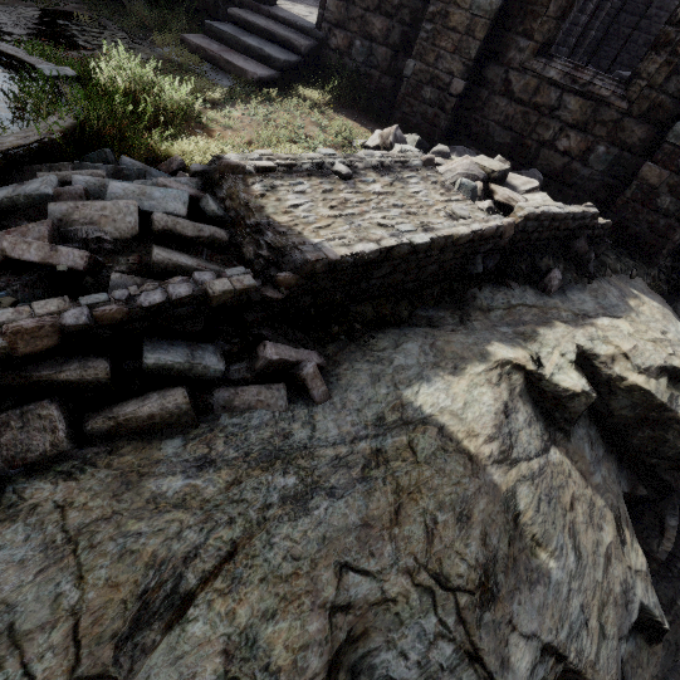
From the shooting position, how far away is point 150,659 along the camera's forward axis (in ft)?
7.07

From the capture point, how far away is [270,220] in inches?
164

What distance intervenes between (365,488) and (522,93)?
841cm

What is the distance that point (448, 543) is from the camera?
3.11 meters

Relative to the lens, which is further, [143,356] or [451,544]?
[451,544]

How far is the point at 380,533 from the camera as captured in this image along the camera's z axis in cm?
305

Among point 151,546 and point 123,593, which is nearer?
point 123,593

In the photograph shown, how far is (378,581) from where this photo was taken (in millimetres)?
2862

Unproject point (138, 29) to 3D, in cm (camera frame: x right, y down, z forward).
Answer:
(-487, -750, 936)

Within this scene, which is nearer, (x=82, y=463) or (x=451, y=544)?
(x=82, y=463)

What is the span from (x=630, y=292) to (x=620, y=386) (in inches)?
95.6

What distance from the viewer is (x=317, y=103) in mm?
8791

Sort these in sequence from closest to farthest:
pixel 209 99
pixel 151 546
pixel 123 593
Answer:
1. pixel 123 593
2. pixel 151 546
3. pixel 209 99

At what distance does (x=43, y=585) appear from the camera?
2.21 metres

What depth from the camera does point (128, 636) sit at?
7.08ft

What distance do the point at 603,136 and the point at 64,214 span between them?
8.94 metres

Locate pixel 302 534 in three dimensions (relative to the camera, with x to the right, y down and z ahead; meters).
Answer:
(-0.27, 1.35, 2.80)

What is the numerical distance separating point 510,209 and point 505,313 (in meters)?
1.97

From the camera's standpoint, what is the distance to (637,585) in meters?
4.65

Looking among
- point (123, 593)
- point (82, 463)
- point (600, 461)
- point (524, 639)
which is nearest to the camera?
point (123, 593)

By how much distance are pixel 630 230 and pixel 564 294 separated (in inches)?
116

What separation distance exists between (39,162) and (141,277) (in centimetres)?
216

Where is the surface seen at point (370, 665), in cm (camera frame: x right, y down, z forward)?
(19, 212, 268)
